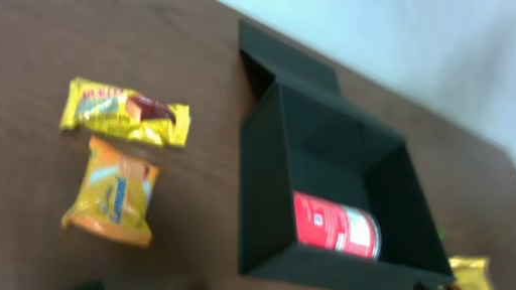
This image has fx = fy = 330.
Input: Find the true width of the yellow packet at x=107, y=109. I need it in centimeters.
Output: Around 4.2 cm.
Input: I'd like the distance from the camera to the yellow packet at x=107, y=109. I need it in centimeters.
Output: Around 27.1 cm.
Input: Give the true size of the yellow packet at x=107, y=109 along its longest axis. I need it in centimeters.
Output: Around 10.1 cm.
